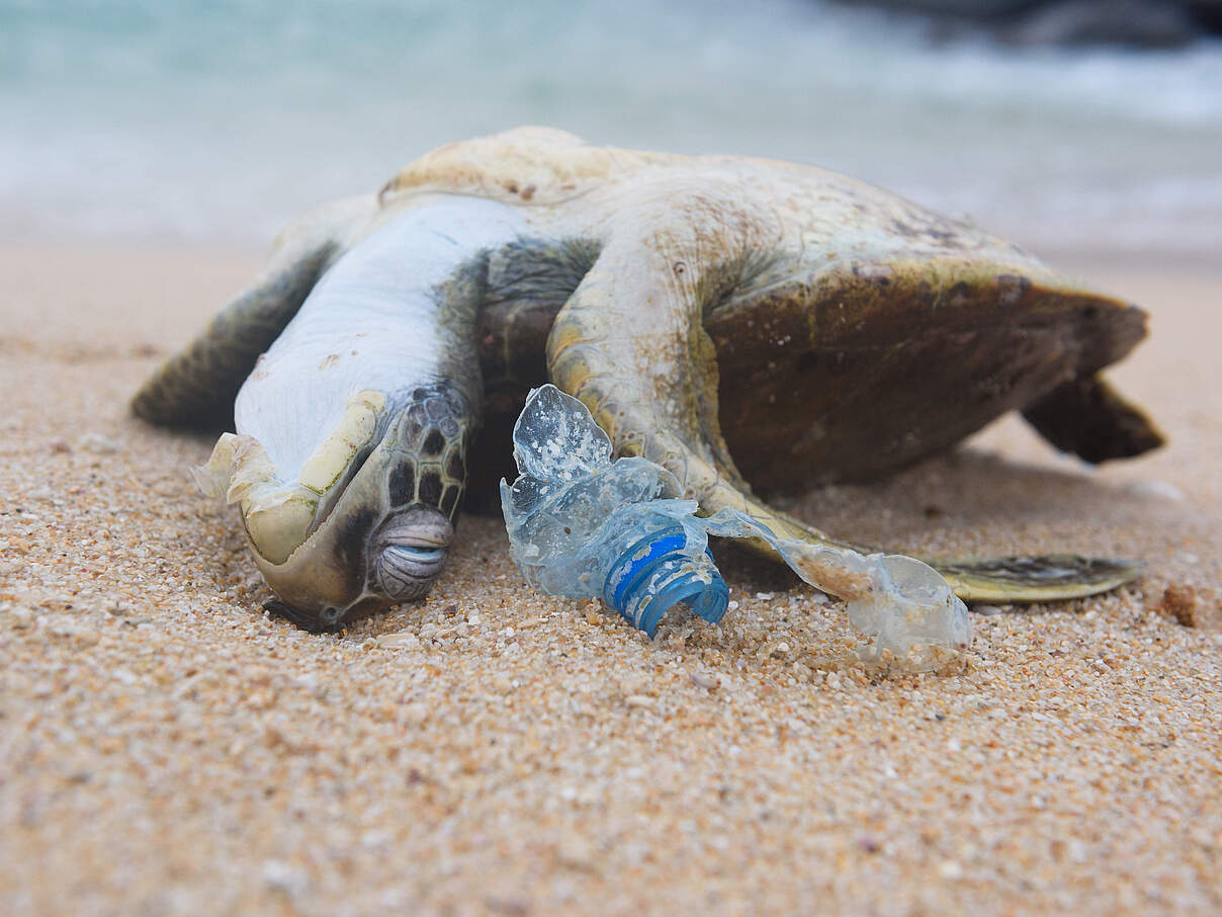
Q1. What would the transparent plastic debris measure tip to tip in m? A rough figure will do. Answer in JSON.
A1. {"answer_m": 0.13}

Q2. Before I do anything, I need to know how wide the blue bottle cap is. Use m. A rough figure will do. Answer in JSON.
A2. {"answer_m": 0.03}

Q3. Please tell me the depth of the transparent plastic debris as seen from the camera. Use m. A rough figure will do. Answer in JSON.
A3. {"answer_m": 0.28}

